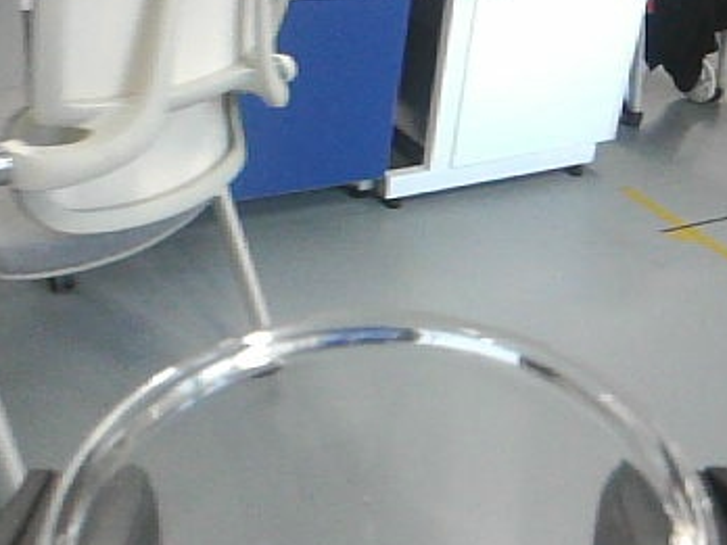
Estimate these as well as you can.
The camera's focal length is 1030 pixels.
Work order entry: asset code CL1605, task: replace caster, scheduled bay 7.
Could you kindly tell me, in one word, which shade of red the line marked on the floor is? Yellow
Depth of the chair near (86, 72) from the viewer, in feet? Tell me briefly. About 3.8 feet.
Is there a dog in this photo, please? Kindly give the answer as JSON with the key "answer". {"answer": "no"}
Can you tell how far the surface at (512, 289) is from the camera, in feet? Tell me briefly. It's about 7.1 feet away.
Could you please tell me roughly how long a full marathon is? A full marathon is about 42.2 kilometres long.
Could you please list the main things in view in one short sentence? There is a chair, a blue panel, a white cabinet, a shiny curved rim and a grey floor with a marking on it.
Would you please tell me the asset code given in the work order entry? Asset code CL1605
